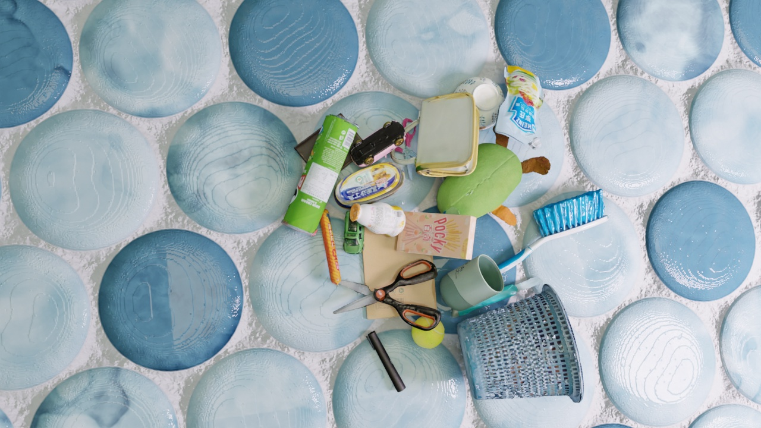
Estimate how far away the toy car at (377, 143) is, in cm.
110.0
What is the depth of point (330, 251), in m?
1.086
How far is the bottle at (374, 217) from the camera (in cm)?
107.7
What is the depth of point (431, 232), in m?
1.060
